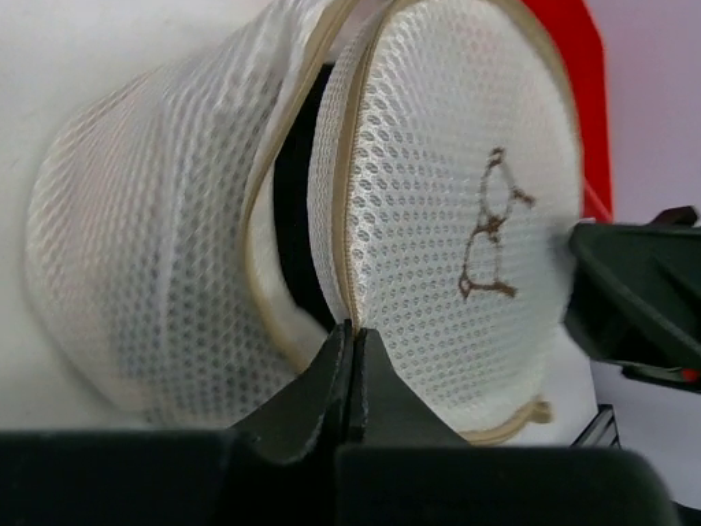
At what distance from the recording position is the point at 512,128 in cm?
19.3

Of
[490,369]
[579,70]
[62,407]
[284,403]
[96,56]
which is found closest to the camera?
[284,403]

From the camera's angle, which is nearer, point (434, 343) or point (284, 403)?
point (284, 403)

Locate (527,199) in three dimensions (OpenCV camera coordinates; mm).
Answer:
(68, -24, 203)

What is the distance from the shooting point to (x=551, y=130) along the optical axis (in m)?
0.212

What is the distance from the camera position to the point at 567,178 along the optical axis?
0.731 ft

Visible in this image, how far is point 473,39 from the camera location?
176 millimetres

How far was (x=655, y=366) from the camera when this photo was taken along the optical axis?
0.233m

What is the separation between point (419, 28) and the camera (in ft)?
0.523

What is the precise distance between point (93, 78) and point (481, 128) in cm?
17.4

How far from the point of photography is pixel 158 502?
0.031 metres

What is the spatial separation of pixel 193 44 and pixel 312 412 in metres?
0.255

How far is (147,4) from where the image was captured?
269mm

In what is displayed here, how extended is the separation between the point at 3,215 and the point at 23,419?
0.077 m

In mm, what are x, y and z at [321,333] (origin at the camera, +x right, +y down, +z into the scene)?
(-8, 20, 156)

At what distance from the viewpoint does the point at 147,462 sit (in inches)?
1.29

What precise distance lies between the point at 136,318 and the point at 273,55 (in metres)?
0.091

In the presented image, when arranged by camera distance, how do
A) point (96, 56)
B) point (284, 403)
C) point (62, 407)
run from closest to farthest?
point (284, 403), point (62, 407), point (96, 56)

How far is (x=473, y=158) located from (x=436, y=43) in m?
0.039

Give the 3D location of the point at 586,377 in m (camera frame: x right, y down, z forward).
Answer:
(0.312, 0.151, 0.686)

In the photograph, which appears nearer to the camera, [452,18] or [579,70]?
[452,18]

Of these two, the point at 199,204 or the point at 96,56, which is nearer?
the point at 199,204
